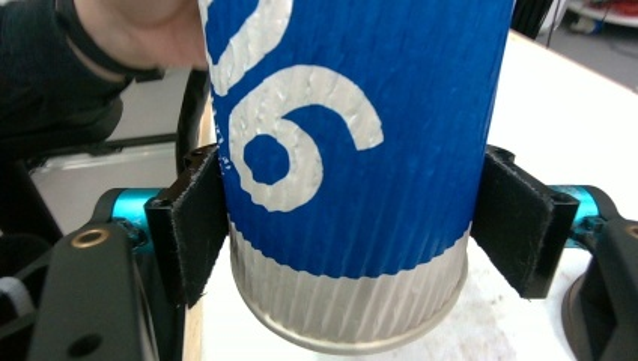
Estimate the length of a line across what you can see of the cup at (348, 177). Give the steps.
True size ≈ 6.4 cm
Edge pixels: (223, 177), (479, 177)
Size in the image = 479 − 223 = 256 px
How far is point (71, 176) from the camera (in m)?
1.502
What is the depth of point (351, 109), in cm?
6.2
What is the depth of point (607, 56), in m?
2.057
